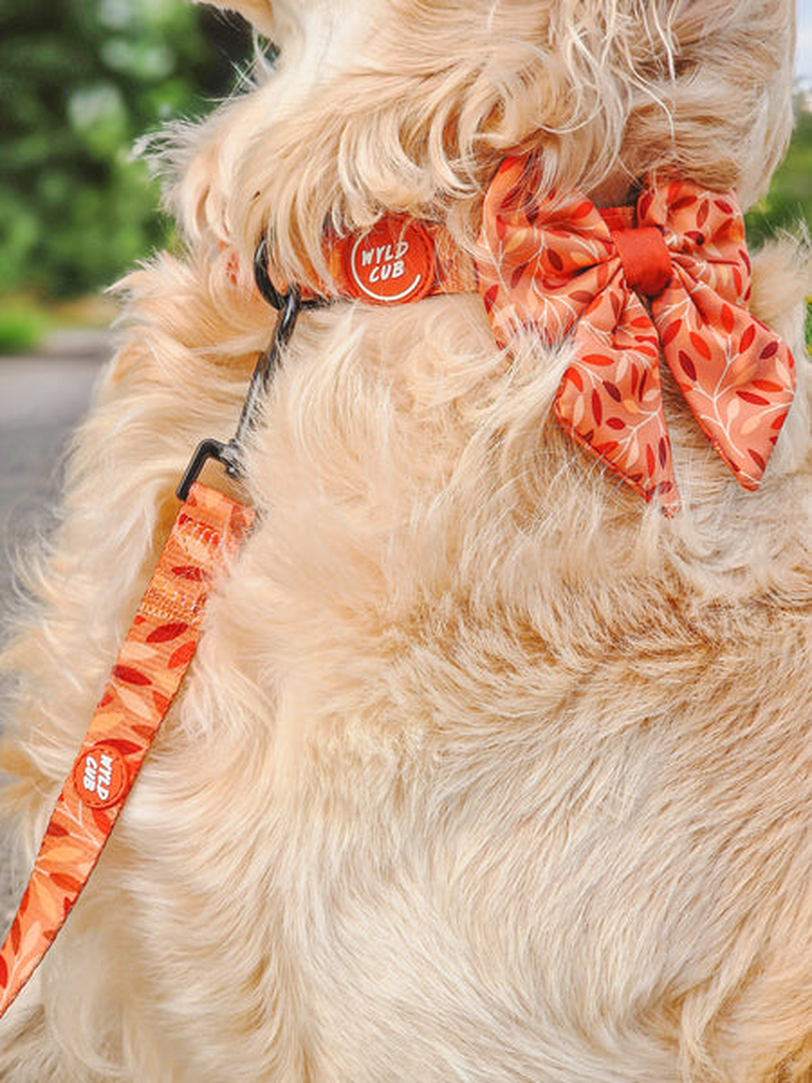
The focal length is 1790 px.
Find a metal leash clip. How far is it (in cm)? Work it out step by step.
Location: (257, 379)
Edge pixels: (184, 499), (293, 286)
Apparent span = sqrt((293 - 184)^2 + (499 - 286)^2) = 239 px
Physical span: about 7.9 cm
Depth = focal length * physical span / apparent span = 1790 * 7.9 / 239 = 59.2 cm
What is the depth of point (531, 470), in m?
0.558
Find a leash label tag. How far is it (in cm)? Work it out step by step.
Location: (101, 777)
Edge pixels: (98, 807), (103, 744)
Apparent span = sqrt((103 - 98)^2 + (807 - 744)^2) = 63 px
Physical span: about 2.0 cm
Depth = focal length * physical span / apparent span = 1790 * 2.0 / 63 = 56.8 cm
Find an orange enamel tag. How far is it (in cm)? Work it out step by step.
Location: (390, 262)
Edge pixels: (345, 275), (433, 248)
Apparent span = sqrt((433 - 345)^2 + (275 - 248)^2) = 92 px
Physical span: about 3.0 cm
Depth = focal length * physical span / apparent span = 1790 * 3.0 / 92 = 58.4 cm
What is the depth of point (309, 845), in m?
0.548
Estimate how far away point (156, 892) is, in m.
0.571
